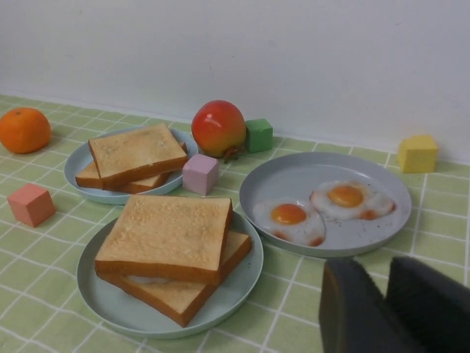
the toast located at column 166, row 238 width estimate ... 12 centimetres
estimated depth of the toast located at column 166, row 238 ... 44 centimetres
